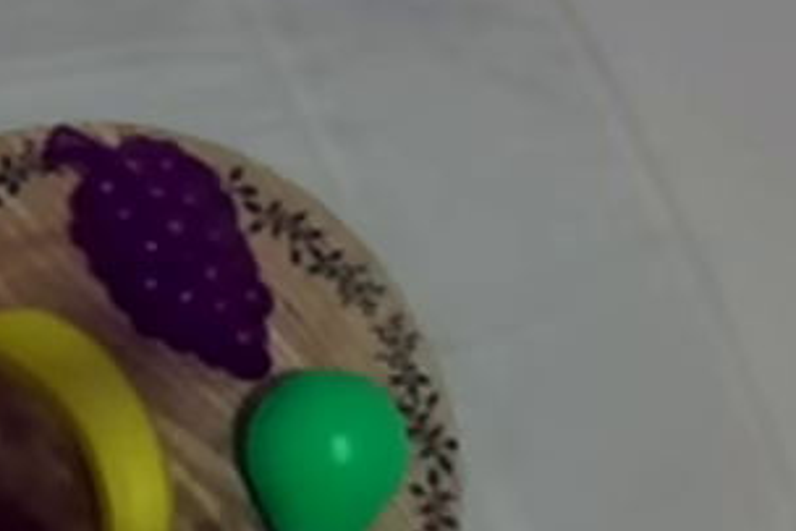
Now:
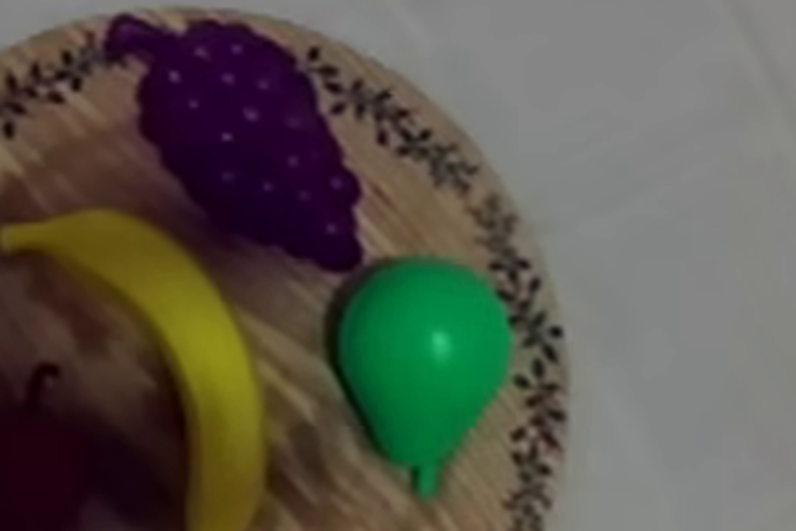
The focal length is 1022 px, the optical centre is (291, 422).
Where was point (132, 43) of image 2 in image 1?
[68, 153]
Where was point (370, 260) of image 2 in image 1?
[278, 370]
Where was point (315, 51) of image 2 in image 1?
[237, 171]
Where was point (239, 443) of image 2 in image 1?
[145, 530]
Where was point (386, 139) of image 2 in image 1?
[299, 258]
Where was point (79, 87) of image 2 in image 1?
[16, 192]
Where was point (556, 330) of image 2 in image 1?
[451, 442]
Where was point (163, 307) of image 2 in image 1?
[81, 400]
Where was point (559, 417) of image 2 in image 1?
[451, 524]
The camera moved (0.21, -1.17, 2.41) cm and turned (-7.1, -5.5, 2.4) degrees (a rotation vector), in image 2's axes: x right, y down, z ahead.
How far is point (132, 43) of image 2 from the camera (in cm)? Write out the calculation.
Same point in image 1: (68, 153)
Lens distortion: too large to triangulate
Depth ≈ 36.3 cm
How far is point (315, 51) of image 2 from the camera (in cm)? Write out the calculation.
Same point in image 1: (237, 171)
Lens distortion: too large to triangulate
Depth ≈ 40.6 cm
